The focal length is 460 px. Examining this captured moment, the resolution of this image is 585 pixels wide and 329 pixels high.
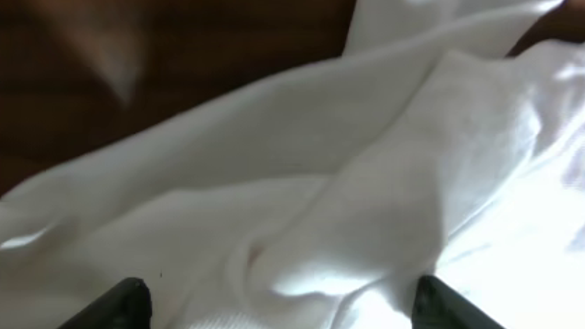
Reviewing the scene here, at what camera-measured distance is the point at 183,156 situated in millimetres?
106

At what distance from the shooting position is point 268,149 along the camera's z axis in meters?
0.112

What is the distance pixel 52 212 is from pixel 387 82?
0.280ft

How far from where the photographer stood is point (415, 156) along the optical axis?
114 mm

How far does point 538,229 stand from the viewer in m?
0.149

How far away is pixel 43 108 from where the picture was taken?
3.86 inches

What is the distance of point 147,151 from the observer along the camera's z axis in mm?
103

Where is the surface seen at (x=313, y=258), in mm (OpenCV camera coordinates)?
(5, 23, 111)

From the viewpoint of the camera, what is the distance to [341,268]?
0.113m

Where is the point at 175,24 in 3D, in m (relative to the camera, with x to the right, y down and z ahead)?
(-0.026, -0.031, 0.097)

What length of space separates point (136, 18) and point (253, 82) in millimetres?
31

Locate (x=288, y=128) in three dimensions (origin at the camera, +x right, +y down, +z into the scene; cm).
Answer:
(-0.1, -0.9, 11.1)

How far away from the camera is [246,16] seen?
10.1 cm

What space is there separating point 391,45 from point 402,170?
0.102 ft

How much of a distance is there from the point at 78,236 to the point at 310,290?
0.185ft

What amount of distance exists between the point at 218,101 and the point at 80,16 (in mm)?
34

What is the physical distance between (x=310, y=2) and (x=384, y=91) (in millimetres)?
29

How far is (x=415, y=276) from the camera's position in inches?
4.70
